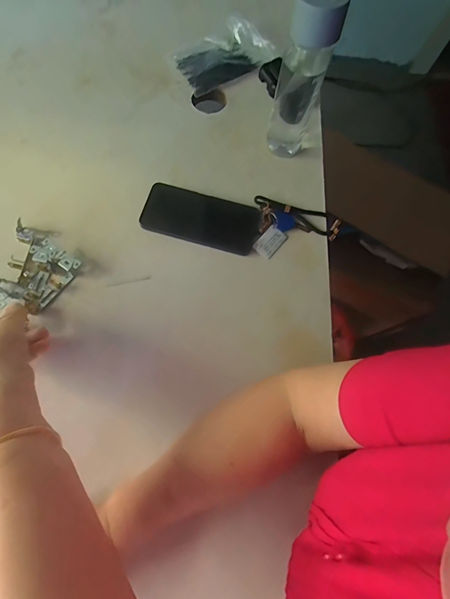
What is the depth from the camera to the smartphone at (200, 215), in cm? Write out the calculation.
Edge pixels: (144, 204), (259, 236)
True span parallel to the image plane ≈ 17.2 cm
Span in the image = √((259 - 144)² + (236 - 204)²) = 119 px
Focal length ≈ 310 px
Depth = focal length × true span / span in the image = 310 × 17.2 / 119 = 44.8 cm
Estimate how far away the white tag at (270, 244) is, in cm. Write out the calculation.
Edge pixels: (280, 230), (259, 255)
True span parallel to the image plane ≈ 4.7 cm
Span in the image = √((280 - 259)² + (255 - 230)²) = 33 px
Depth = focal length × true span / span in the image = 310 × 4.7 / 33 = 44.2 cm
